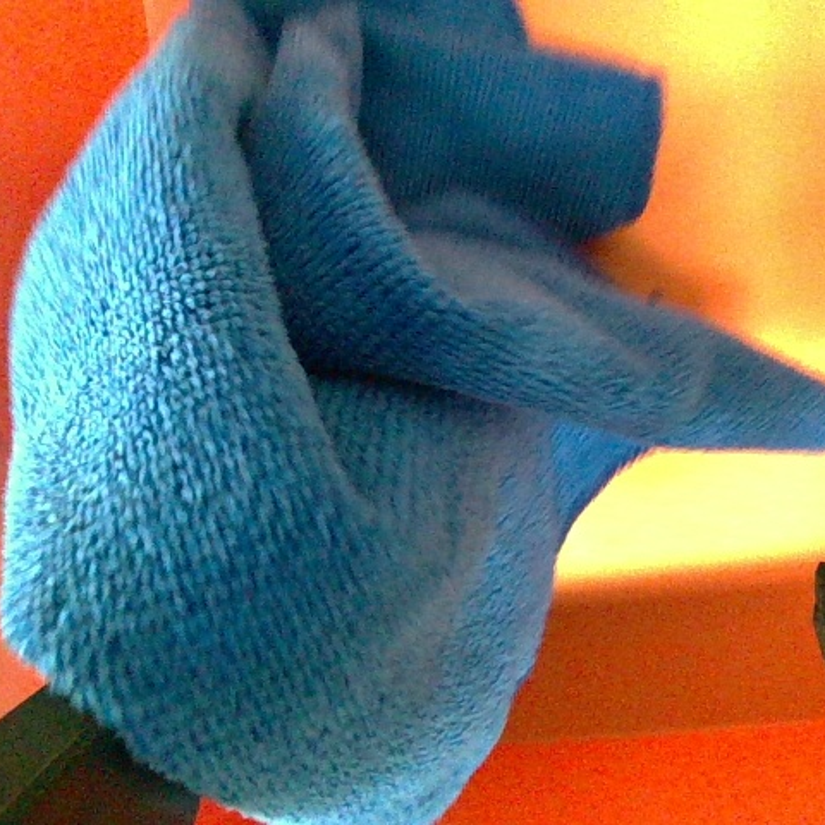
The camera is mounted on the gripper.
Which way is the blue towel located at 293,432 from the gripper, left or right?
left
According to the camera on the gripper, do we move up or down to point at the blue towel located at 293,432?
up
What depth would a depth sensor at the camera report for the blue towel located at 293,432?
6.8 cm
